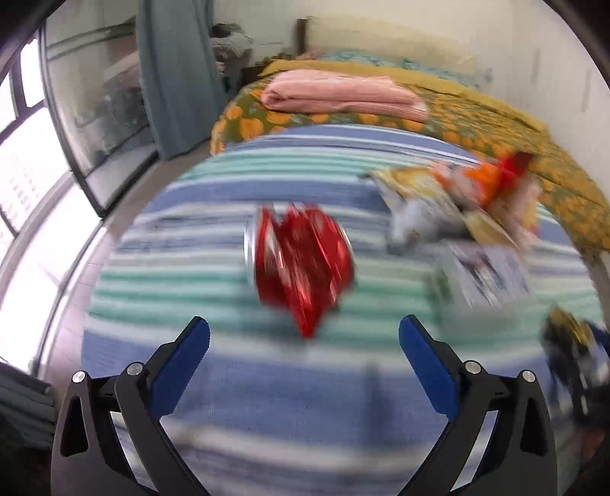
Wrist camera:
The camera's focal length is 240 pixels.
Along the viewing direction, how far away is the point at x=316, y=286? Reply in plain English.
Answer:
The camera sees the point at x=316, y=286 at a depth of 4.8 inches.
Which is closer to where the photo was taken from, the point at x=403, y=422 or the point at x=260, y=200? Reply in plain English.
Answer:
When the point at x=403, y=422 and the point at x=260, y=200 are compared by distance to the camera, the closer is the point at x=403, y=422.
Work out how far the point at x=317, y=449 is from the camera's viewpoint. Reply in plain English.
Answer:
The depth of the point at x=317, y=449 is 3.8 inches.
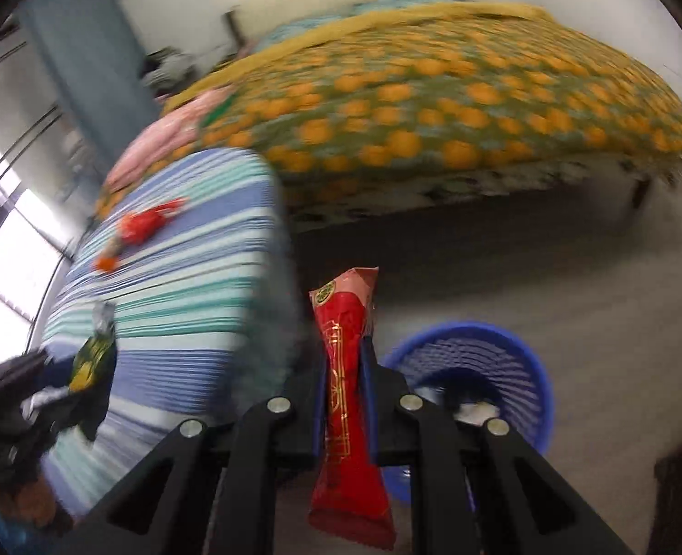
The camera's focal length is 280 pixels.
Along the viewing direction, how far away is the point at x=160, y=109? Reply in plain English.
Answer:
The camera sees the point at x=160, y=109 at a depth of 58.5 inches.
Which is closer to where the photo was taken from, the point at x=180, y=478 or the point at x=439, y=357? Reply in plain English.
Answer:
When the point at x=180, y=478 and the point at x=439, y=357 are compared by distance to the camera, the closer is the point at x=180, y=478.
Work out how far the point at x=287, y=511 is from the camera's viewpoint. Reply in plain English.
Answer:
The depth of the point at x=287, y=511 is 18.9 inches.
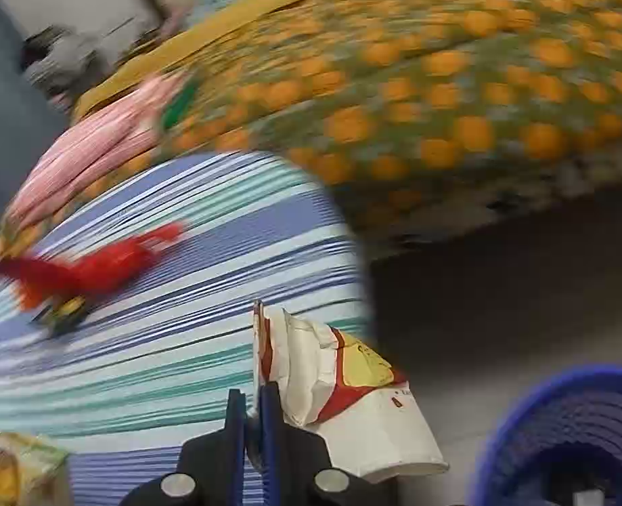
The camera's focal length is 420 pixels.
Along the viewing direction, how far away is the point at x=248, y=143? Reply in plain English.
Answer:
The camera sees the point at x=248, y=143 at a depth of 20.4 inches.
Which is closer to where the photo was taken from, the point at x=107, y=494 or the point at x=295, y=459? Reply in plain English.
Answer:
When the point at x=107, y=494 and the point at x=295, y=459 are compared by distance to the camera, the closer is the point at x=295, y=459.
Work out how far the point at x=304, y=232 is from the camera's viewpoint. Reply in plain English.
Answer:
The depth of the point at x=304, y=232 is 12.3 inches.
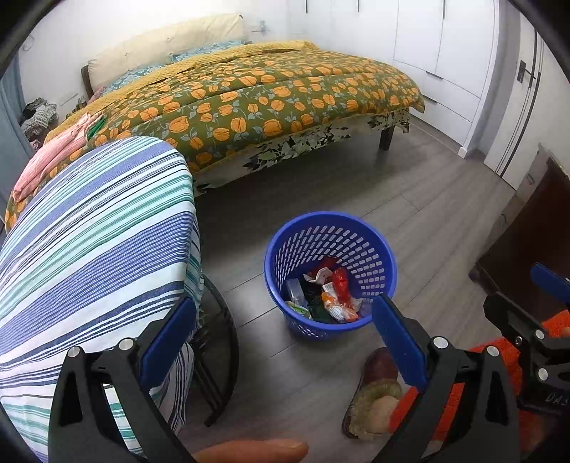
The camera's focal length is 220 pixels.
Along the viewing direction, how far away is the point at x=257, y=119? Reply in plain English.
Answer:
The camera sees the point at x=257, y=119 at a depth of 19.3 inches.
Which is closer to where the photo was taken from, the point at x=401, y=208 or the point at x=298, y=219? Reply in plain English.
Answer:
When the point at x=401, y=208 and the point at x=298, y=219 are compared by distance to the camera, the closer is the point at x=298, y=219.
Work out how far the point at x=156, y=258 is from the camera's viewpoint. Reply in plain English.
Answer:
The depth of the point at x=156, y=258 is 6.2 inches.
